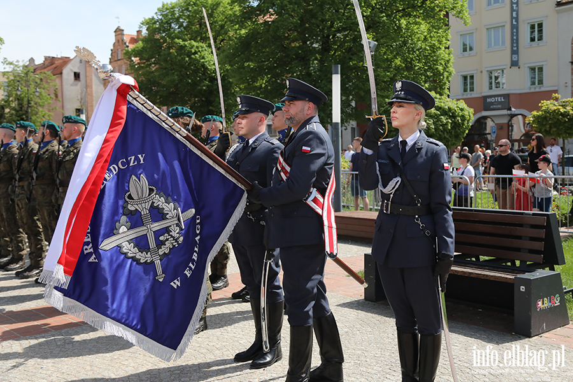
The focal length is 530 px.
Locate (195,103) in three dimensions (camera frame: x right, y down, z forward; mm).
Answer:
(-6656, -6377, 38781)

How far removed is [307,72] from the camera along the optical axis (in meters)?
25.2

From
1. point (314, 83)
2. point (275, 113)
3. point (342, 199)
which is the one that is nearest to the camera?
point (275, 113)

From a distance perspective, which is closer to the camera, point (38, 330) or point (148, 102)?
point (148, 102)

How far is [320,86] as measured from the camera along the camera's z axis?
79.3 feet

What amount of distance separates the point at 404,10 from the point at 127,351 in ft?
81.4

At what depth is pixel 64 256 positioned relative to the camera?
3.24 meters

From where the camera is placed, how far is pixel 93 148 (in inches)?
139

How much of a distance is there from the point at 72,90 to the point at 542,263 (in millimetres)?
70139

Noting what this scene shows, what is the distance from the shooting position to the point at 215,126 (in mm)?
7660

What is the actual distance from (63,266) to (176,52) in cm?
3624

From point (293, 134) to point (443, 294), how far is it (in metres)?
1.55

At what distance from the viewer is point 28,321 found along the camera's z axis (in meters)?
5.89

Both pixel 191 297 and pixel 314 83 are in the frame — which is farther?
pixel 314 83

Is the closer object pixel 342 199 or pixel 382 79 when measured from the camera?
pixel 342 199

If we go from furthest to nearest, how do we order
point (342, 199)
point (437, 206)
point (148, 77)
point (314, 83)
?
1. point (148, 77)
2. point (314, 83)
3. point (342, 199)
4. point (437, 206)

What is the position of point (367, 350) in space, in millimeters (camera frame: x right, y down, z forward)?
(716, 1407, 4695)

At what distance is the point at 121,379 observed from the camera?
418 centimetres

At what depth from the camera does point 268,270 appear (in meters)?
4.63

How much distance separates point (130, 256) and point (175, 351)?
757 millimetres

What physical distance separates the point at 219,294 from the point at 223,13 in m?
35.0

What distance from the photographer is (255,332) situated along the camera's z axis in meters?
5.04

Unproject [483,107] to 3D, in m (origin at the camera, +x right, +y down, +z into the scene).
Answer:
(15.67, -6.66, 42.34)
